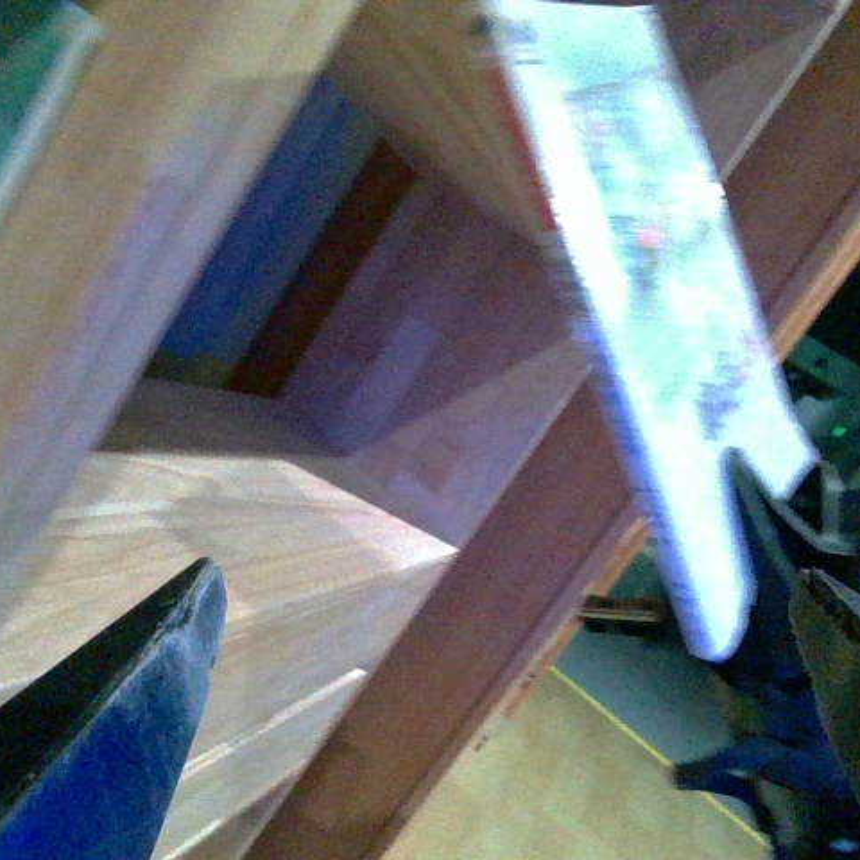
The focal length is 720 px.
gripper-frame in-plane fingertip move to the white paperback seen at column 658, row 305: 2.9 inches right, 0.8 inches down
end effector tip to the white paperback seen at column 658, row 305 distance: 7.7 inches
